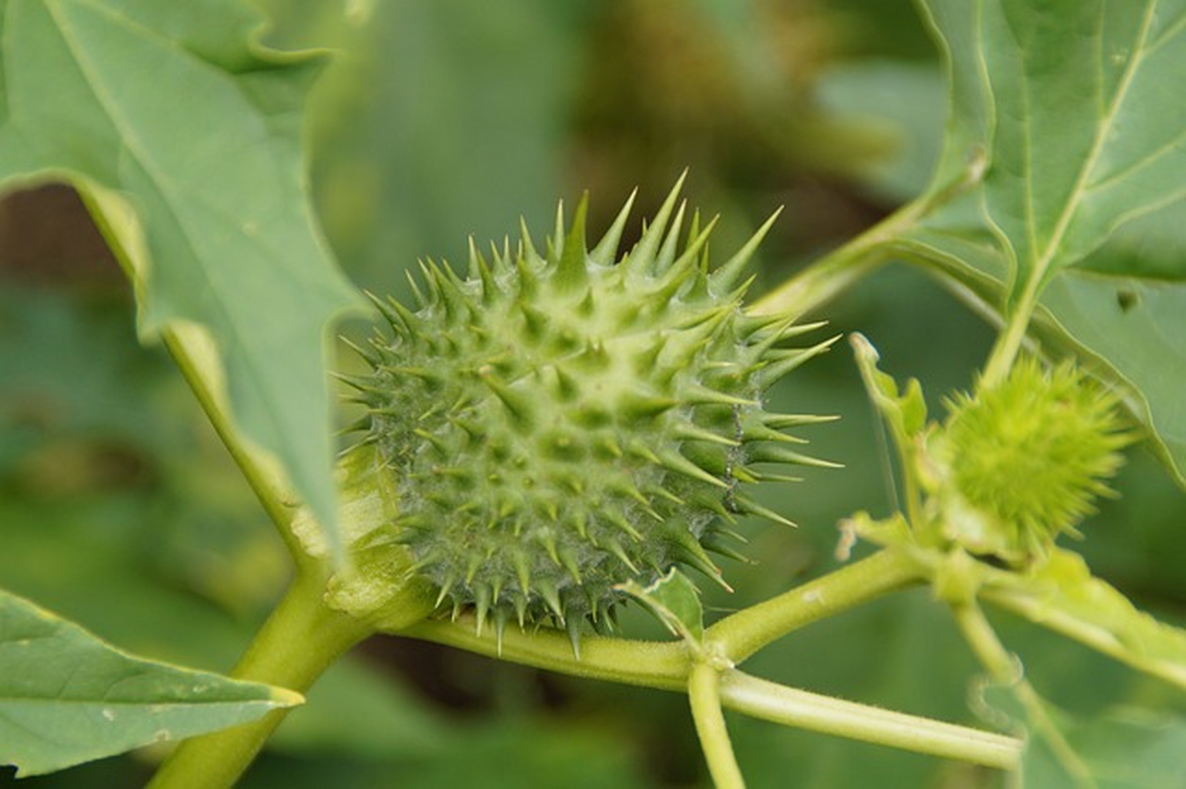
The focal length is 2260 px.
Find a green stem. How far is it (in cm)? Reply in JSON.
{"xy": [204, 382], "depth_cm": 21.5}
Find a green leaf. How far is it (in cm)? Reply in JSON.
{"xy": [888, 393], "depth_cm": 20.6}
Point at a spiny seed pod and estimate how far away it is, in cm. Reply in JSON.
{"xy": [575, 419], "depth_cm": 20.8}
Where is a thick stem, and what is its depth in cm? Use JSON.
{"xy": [868, 723], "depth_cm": 20.2}
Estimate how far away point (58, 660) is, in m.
0.196
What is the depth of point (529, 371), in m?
0.210
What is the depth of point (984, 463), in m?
0.203
